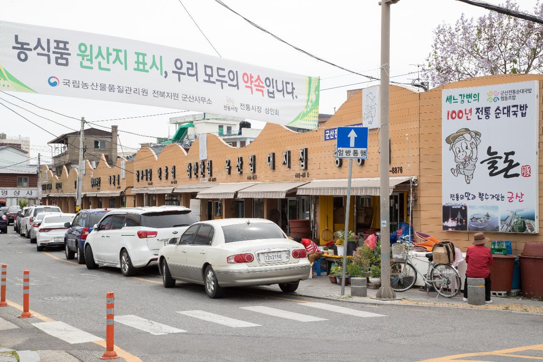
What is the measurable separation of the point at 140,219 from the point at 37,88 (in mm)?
6513

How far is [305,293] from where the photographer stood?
41.2 feet

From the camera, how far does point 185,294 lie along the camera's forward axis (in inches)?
500

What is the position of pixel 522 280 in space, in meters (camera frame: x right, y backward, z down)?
(5.27, -12.31, 2.10)

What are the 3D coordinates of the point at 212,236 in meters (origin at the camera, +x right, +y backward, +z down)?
(-1.22, -12.18, 1.15)

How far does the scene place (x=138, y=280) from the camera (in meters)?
15.4

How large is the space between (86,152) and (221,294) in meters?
64.1

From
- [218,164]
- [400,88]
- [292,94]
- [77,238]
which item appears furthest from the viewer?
[218,164]

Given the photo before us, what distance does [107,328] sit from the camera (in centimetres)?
705

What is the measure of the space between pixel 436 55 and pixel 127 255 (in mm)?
23461

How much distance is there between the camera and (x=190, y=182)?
107ft

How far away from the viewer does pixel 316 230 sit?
69.1ft

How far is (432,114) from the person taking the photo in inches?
610

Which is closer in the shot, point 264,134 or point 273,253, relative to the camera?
point 273,253

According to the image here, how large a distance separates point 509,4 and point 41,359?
29.0 metres

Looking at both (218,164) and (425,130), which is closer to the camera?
(425,130)

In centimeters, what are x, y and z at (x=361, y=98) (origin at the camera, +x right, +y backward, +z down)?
(282, -1834, -258)

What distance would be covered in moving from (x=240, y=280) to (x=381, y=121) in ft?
14.0

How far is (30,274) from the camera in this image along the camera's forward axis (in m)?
16.5

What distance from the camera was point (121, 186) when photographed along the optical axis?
44688 millimetres

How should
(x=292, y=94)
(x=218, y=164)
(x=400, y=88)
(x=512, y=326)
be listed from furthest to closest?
1. (x=218, y=164)
2. (x=400, y=88)
3. (x=292, y=94)
4. (x=512, y=326)

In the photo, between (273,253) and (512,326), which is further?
(273,253)

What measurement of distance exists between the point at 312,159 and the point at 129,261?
808cm
